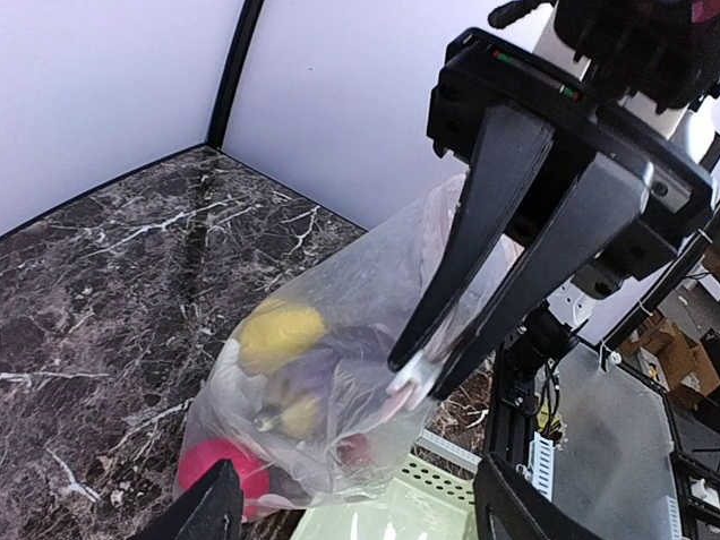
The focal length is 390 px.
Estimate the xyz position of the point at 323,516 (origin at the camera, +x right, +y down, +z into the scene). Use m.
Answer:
(-0.034, 0.235, 0.319)

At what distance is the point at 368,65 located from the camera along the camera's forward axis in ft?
2.157

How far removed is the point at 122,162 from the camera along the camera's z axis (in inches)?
23.50

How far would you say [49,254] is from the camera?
403 mm

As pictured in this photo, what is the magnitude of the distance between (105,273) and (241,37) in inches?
22.16

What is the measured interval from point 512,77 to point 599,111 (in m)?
0.028

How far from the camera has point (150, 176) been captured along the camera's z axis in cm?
61.7

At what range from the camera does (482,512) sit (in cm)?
8.8

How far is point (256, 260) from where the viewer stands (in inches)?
22.18

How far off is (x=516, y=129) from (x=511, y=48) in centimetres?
3.5

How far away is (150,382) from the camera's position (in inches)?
14.00

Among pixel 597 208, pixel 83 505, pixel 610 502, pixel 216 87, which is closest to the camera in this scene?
pixel 597 208

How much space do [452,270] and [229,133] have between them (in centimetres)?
86.0

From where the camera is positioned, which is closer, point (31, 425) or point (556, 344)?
point (31, 425)

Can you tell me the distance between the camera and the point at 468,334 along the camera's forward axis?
98 millimetres

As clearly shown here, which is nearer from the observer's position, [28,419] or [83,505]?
[83,505]

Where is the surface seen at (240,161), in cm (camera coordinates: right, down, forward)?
(-27.6, -25.2, 84.8)
